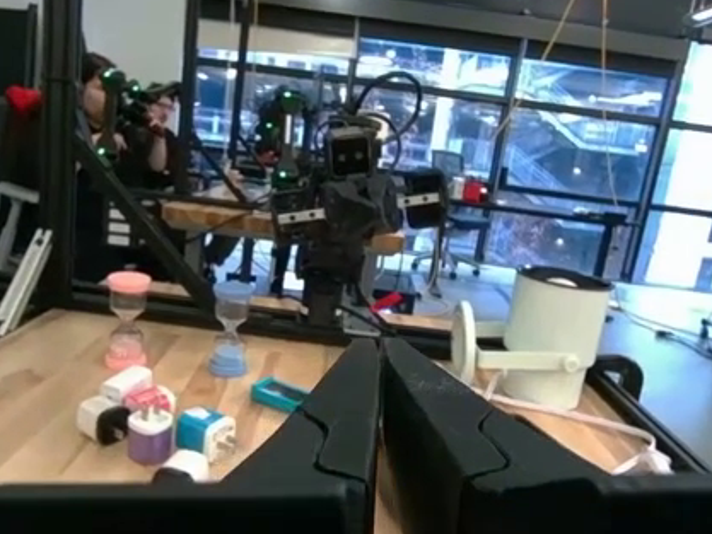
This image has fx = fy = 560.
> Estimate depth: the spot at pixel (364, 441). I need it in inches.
The camera is 2.6 in from the spot at pixel (364, 441).
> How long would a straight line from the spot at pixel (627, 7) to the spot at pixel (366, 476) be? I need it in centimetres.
About 477.3 cm apart.
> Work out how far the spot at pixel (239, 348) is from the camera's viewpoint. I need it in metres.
That's 0.628 m.
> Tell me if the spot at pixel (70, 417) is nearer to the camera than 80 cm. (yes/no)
yes
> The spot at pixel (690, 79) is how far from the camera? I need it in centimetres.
Around 414.4 cm.
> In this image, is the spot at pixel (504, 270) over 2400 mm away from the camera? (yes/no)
yes
